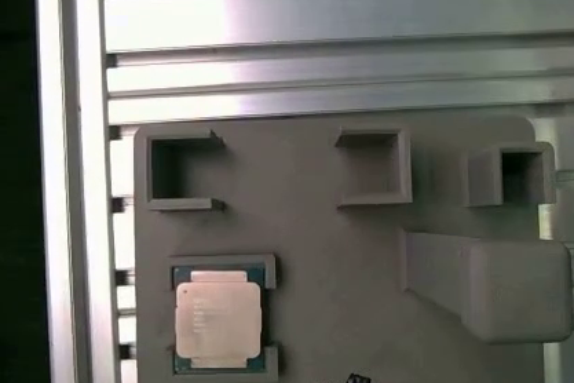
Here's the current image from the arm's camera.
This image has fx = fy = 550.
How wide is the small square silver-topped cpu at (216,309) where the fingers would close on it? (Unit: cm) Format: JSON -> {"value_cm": 4.3}
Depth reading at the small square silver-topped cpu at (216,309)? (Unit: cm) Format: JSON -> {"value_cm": 27.6}
